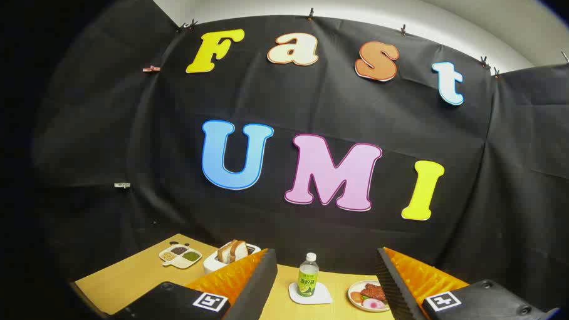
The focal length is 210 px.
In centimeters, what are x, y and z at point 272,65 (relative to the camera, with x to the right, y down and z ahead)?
(-7.8, -49.2, 85.0)

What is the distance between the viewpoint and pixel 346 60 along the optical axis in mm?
789

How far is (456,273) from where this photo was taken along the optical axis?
2.075 feet

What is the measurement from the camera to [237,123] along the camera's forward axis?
0.877m

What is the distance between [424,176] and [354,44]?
77.4 cm

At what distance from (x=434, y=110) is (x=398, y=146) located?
10.96 inches

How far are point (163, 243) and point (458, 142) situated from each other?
5.024 feet

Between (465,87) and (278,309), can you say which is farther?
(465,87)

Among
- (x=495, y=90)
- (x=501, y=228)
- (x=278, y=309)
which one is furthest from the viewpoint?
(x=495, y=90)

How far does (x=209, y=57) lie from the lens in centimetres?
92.8

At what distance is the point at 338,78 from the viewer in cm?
79.3

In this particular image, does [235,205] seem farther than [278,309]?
Yes

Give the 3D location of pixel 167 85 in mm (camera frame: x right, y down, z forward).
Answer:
(-704, -488, 977)

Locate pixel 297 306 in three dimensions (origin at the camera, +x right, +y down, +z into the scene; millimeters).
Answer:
(7, 522, 488)

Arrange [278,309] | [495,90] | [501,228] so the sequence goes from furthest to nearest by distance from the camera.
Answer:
1. [495,90]
2. [501,228]
3. [278,309]

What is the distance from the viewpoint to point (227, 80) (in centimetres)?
89.6

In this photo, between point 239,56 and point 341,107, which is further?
point 239,56

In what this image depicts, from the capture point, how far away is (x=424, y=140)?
729 mm

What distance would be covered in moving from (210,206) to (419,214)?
3.146 ft

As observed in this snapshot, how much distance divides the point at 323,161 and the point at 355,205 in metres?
0.246

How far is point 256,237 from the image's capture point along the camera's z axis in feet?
2.828

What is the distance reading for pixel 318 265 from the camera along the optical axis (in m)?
0.806

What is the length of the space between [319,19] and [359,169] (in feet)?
2.915
